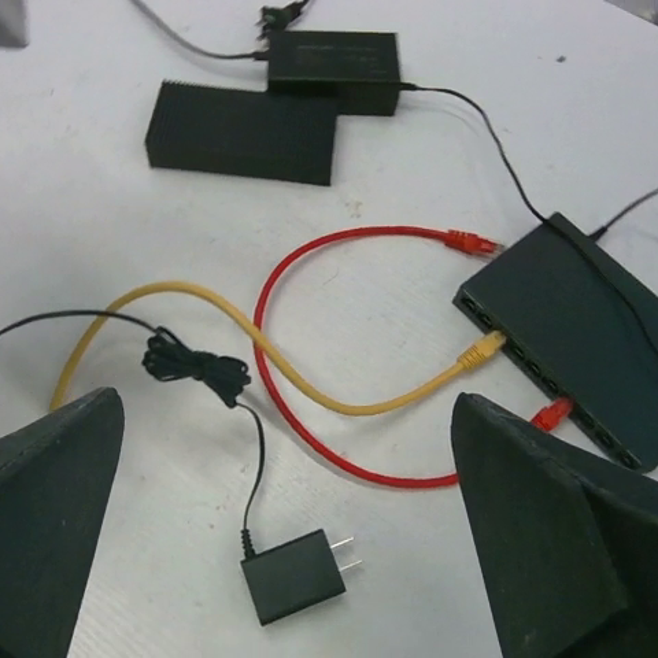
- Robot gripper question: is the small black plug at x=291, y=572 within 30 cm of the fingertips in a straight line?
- yes
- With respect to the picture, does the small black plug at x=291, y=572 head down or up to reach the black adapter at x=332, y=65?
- up
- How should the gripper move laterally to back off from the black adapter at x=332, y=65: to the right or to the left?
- left
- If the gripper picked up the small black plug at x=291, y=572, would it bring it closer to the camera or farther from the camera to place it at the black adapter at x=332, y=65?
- farther
